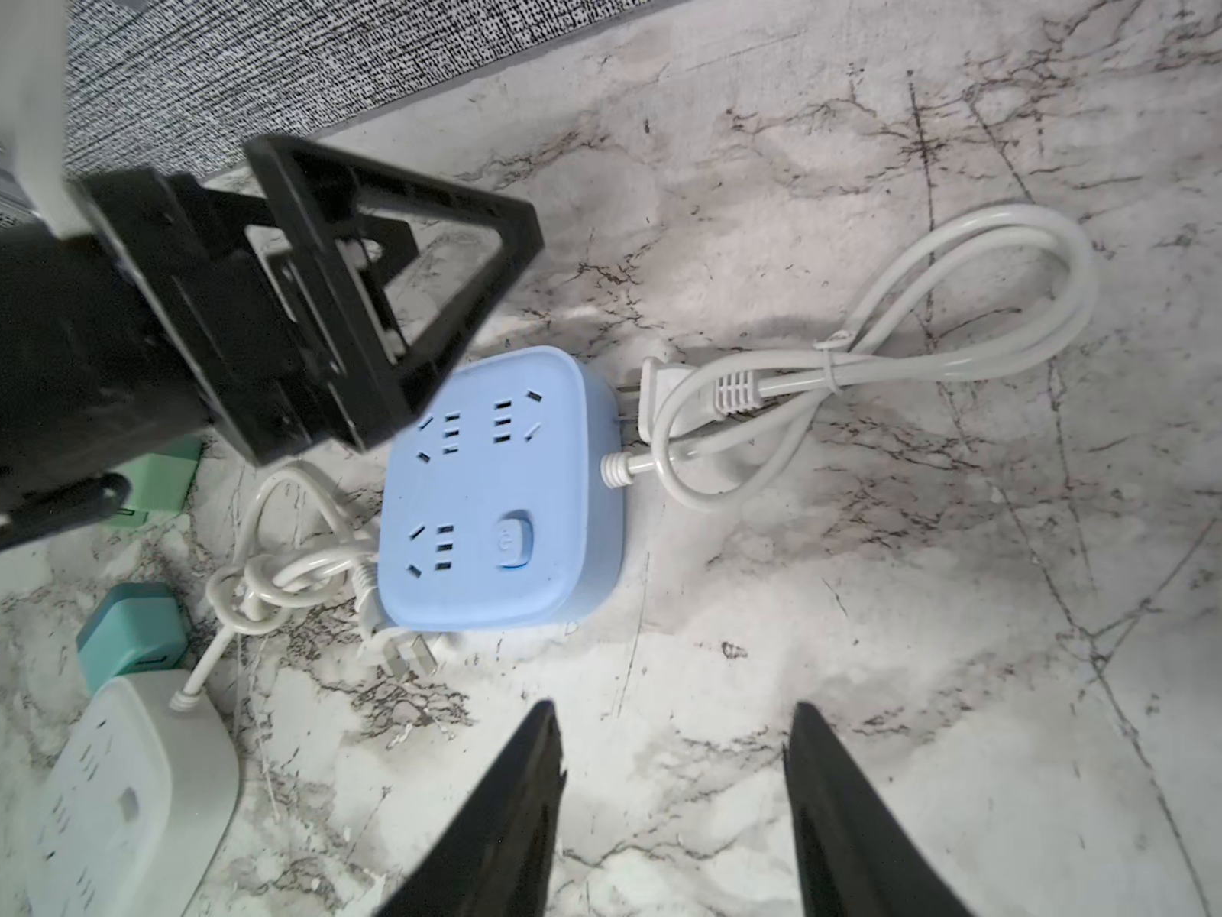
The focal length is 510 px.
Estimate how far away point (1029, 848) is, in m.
0.133
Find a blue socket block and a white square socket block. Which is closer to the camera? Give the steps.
Blue socket block: pixel (505, 491), depth ≈ 18.5 cm
White square socket block: pixel (123, 793), depth ≈ 22.8 cm
Compare the depths: 18.5 < 22.8
Answer: blue socket block
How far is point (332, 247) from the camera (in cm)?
12.7
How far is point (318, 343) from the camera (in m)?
0.135
